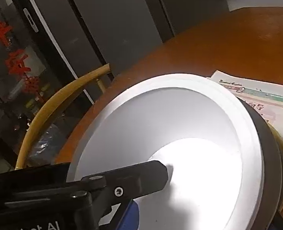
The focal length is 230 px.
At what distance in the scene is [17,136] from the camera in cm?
154.4

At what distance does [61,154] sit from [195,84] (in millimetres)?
353

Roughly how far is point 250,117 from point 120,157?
0.287ft

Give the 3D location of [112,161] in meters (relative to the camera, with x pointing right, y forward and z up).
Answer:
(-0.019, 0.146, -0.028)

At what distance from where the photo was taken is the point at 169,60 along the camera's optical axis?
501 mm

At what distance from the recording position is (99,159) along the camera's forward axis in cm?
14.2

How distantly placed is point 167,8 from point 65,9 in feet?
2.006

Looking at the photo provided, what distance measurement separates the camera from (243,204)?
0.073 metres

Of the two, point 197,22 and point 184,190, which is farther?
point 197,22

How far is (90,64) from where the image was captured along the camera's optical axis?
141.6 cm

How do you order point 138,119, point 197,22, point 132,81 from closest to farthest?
point 138,119 < point 132,81 < point 197,22

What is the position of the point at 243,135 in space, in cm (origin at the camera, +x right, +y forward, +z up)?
(4.0, 8.5, -0.8)

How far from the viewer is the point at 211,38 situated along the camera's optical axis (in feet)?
1.671

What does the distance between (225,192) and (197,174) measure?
2.1cm

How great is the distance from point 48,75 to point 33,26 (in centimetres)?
39.5

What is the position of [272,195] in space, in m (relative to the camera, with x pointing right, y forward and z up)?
(0.052, 0.079, -0.033)

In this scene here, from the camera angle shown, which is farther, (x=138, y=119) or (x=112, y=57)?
(x=112, y=57)

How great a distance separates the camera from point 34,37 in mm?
1496

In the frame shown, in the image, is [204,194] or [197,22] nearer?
[204,194]

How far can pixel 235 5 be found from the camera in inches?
48.83

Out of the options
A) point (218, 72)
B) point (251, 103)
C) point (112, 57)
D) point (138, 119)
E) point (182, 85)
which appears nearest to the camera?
point (182, 85)

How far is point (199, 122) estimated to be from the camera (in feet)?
0.425

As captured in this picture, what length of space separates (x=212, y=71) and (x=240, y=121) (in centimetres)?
32.8
